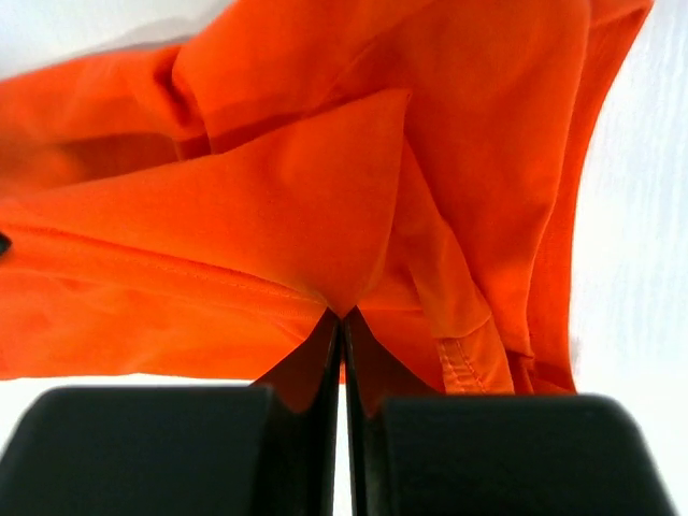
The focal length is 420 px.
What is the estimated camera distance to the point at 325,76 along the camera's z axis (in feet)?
0.473

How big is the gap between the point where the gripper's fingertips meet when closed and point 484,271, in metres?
0.055

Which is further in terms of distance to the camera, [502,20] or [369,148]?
[369,148]

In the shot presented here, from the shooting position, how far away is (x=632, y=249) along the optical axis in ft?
0.542

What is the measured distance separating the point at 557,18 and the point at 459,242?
0.076 metres

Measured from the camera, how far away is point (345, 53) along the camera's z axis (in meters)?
0.135

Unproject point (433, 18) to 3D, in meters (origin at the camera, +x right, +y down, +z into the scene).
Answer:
(0.025, -0.069, 0.118)

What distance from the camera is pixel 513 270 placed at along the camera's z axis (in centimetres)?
14.8

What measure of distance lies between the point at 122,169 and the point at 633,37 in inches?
8.08

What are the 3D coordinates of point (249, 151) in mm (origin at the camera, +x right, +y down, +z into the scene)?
(-33, -39, 144)

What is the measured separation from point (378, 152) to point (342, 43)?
0.121ft

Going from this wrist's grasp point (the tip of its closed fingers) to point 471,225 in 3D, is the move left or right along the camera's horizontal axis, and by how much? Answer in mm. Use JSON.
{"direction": "right", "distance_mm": 47}

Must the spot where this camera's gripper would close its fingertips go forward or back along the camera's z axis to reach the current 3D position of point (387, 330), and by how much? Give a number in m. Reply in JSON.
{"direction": "forward", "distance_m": 0.033}

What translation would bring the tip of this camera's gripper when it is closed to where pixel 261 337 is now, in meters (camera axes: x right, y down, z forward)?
(-0.045, 0.023, 0.086)

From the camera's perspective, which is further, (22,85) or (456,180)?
(22,85)

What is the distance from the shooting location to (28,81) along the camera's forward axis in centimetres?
18.2

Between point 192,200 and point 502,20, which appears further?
point 192,200

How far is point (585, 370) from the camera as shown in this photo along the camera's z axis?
0.660 feet

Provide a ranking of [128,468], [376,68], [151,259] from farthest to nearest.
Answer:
[151,259]
[376,68]
[128,468]

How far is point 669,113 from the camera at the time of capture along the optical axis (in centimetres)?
13.9

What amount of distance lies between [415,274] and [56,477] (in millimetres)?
131

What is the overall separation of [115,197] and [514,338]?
0.532 feet

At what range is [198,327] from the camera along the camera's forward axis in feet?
0.787

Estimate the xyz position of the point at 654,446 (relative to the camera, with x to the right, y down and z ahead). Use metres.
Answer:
(0.161, 0.095, 0.217)

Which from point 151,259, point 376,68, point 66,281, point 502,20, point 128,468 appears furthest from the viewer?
point 66,281

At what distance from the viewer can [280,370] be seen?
3.47 inches
